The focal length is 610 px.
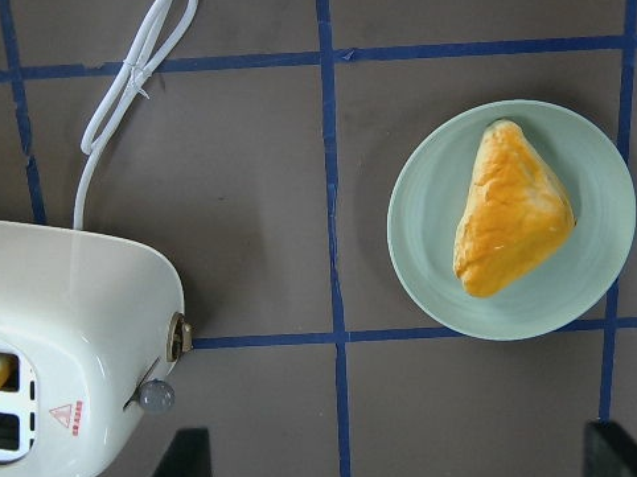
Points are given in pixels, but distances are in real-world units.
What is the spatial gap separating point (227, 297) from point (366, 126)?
190 mm

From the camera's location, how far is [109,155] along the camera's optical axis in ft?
1.654

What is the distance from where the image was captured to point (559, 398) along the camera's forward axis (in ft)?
1.803

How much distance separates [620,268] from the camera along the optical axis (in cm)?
48.8

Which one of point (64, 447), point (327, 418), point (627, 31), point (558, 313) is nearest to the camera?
point (64, 447)

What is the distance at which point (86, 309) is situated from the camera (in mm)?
402

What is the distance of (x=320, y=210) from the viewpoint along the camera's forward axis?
0.509 m

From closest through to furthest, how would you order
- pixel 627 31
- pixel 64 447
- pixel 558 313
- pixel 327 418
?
pixel 64 447, pixel 627 31, pixel 558 313, pixel 327 418

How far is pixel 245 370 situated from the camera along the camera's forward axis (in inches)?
21.84

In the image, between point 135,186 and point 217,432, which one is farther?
point 217,432

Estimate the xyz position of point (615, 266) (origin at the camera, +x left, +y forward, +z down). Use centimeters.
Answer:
(-24.3, 48.9, 2.3)

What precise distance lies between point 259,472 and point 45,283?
0.281 m

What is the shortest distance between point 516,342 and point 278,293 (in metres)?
0.214

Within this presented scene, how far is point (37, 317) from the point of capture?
14.97 inches

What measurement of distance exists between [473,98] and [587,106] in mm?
92

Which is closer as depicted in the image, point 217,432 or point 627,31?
point 627,31

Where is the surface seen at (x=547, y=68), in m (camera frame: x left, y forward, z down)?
(-0.180, 0.467, -0.134)

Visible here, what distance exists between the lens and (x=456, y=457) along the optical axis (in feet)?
1.874

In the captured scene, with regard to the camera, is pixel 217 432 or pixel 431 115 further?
pixel 217 432

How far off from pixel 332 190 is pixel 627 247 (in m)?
0.244

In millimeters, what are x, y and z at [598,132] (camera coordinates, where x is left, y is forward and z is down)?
(-216, 457, -82)

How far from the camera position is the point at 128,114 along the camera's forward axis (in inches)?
19.43

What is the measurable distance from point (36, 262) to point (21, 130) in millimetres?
126
